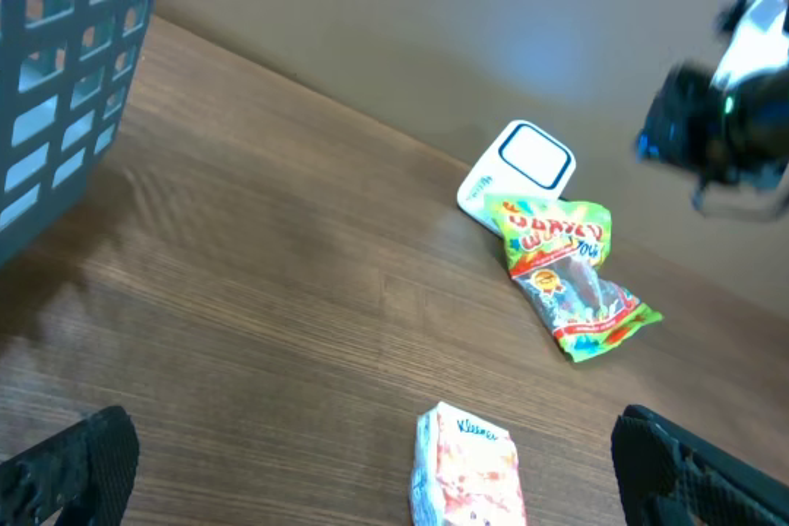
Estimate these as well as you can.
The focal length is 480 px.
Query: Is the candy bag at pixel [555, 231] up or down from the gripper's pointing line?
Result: down
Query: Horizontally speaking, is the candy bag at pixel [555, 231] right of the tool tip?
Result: yes
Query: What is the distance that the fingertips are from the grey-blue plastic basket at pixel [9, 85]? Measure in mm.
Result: 155 millimeters
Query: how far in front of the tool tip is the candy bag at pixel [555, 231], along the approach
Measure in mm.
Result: 362 millimeters
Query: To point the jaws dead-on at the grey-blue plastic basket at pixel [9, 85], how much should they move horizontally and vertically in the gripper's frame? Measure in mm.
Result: left 115 millimeters, up 58 millimeters
